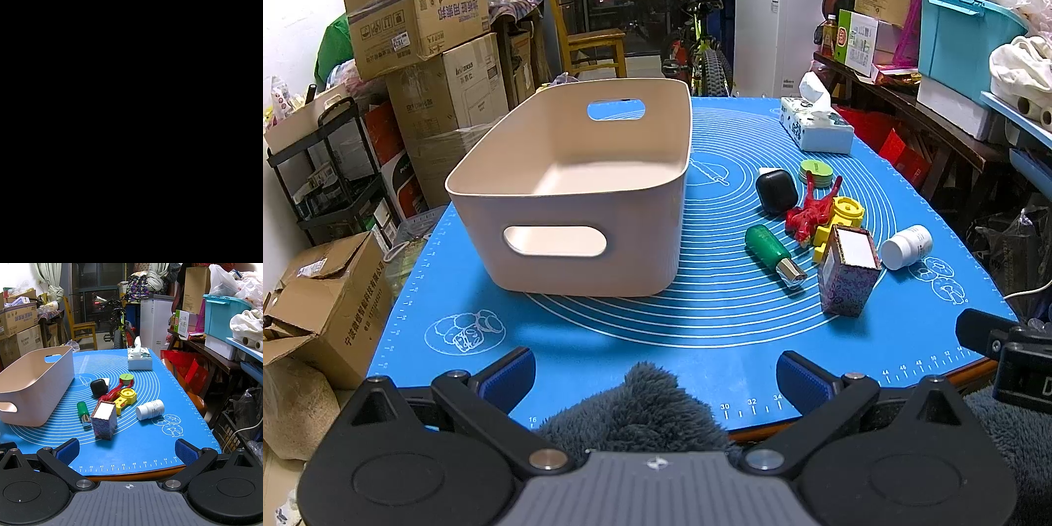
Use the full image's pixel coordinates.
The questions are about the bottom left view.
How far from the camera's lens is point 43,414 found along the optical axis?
1.029 ft

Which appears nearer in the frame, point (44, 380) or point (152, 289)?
point (44, 380)

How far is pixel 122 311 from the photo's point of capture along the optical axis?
3.924ft

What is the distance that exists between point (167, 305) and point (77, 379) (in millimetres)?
1415

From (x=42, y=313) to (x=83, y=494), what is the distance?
5.412ft

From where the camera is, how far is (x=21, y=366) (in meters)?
0.433

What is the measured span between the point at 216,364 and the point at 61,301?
2.025 meters

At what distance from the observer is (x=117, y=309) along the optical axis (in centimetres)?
113.7

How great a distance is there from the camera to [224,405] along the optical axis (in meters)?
0.788

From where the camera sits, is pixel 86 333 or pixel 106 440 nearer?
pixel 106 440

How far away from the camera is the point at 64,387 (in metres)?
0.421

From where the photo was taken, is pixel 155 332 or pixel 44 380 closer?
pixel 44 380

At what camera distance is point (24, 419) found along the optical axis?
292mm

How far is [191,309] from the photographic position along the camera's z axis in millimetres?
1027

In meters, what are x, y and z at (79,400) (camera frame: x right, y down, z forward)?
(-0.148, 0.016, 0.415)

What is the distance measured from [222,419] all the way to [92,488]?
2.490 feet

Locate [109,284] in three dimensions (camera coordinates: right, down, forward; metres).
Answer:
(-0.469, -2.413, 2.638)

